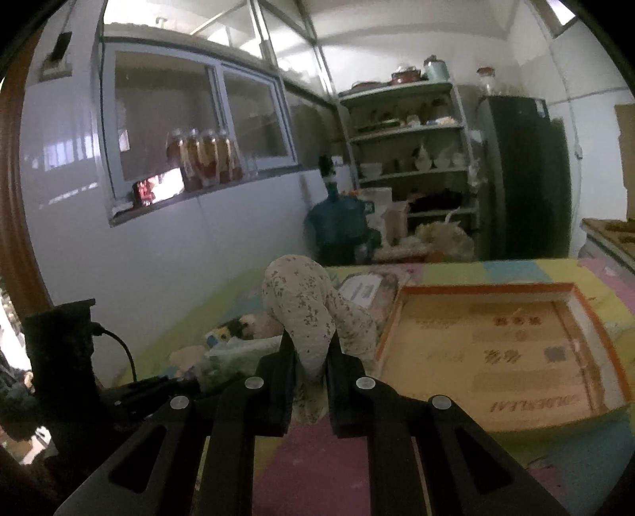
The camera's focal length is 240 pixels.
(1) pixel <394, 122> or pixel <169, 270> nearer to camera
Solution: Pixel <169, 270>
(2) Which is farther out, pixel <193, 305> or pixel <360, 85>?
Solution: Pixel <360, 85>
(3) Find the depth of pixel <418, 122>. (Unit: meters) Roughly is fine.
Solution: 1.6m
(4) Estimate depth: pixel <313, 67>. (Unit: meters) Roughly is fine.
Solution: 1.7m
(5) how far away is pixel <393, 95> from the camera in this shot
(Unit: meters) Roughly is fine.
Solution: 1.6m
